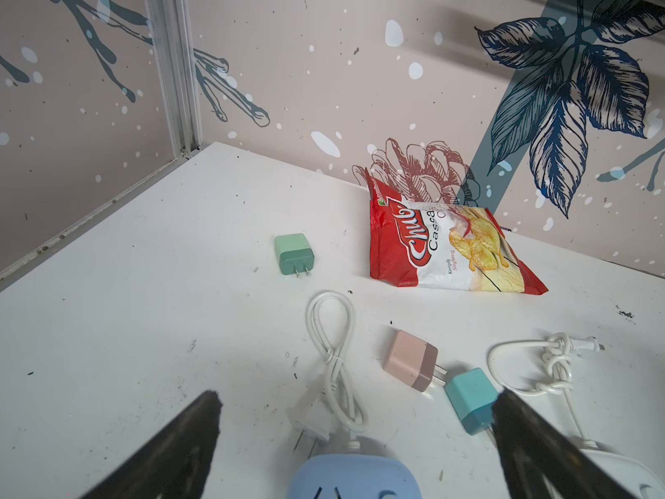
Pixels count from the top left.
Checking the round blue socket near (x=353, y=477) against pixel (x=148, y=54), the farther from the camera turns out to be pixel (x=148, y=54).
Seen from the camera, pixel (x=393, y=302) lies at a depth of 36.0 centimeters.
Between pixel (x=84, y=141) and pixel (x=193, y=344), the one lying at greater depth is pixel (x=84, y=141).
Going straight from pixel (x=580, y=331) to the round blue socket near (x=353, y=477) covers 39.1 centimeters.
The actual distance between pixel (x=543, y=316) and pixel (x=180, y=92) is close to 69.7 centimeters.
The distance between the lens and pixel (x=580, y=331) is 38.1 centimeters.
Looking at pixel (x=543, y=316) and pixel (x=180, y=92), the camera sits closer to pixel (x=543, y=316).
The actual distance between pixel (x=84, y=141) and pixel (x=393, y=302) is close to 46.8 centimeters.
